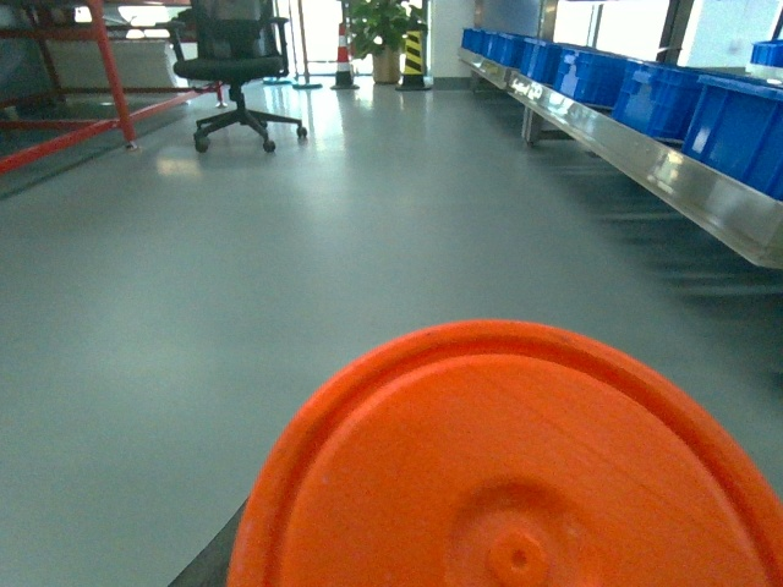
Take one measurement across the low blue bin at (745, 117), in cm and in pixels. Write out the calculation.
True size ≈ 17.2 cm
Edges: (732, 176), (754, 81)
Size in the image = √((754 − 732)² + (176 − 81)²) = 98 px
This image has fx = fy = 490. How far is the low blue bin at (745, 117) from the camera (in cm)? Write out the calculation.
Depth = focal length × true size ÷ size in the image = 490 × 17.2 ÷ 98 = 86.0 cm
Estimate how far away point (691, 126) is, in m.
1.050
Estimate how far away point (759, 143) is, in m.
0.861
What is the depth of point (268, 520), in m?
0.076
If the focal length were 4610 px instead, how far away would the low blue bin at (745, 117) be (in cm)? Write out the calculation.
Depth = focal length × true size ÷ size in the image = 4610 × 17.2 ÷ 98 = 809.1 cm
